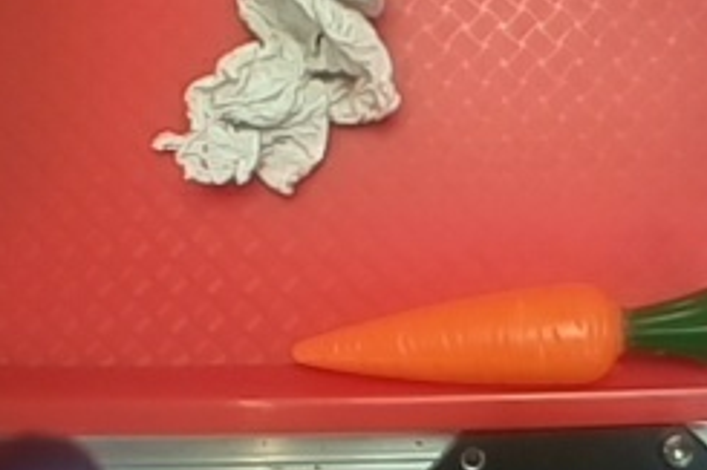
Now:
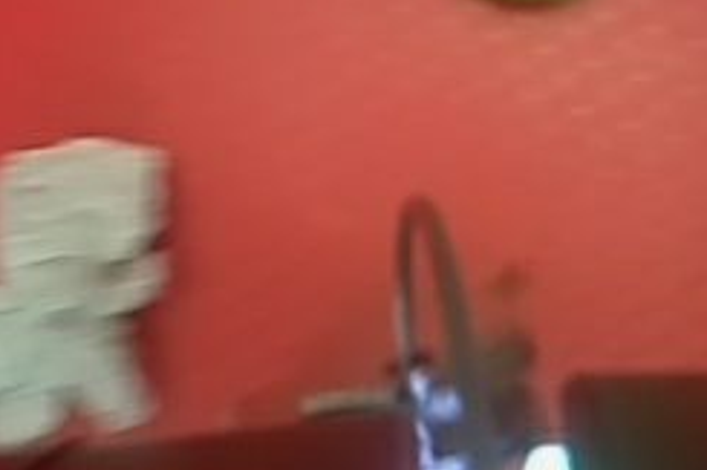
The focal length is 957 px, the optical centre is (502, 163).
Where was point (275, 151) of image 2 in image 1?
out of view
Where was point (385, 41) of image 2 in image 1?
out of view
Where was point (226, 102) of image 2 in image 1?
out of view
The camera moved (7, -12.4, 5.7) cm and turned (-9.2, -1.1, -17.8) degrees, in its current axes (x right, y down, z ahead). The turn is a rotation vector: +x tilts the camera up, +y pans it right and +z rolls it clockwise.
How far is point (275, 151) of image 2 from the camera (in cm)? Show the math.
Same point in image 1: out of view, so can't triangulate
Depth ≈ 21.6 cm
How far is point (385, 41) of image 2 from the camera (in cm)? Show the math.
Same point in image 1: out of view, so can't triangulate
Depth ≈ 21.5 cm
